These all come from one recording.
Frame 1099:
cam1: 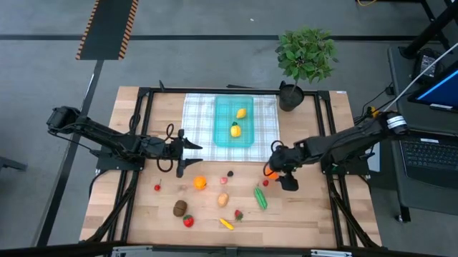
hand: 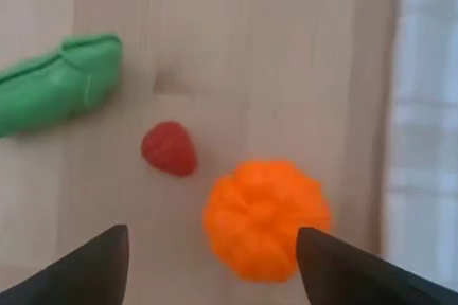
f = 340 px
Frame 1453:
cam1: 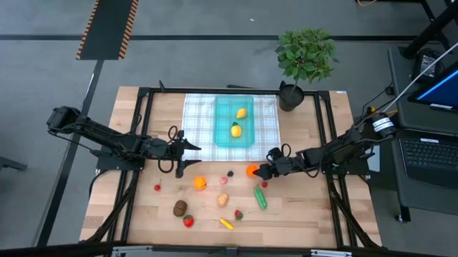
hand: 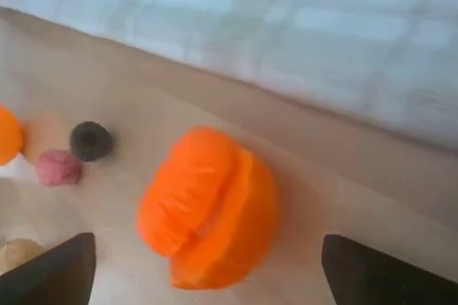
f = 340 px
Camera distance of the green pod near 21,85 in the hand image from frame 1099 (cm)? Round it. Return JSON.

{"answer_cm": 16}

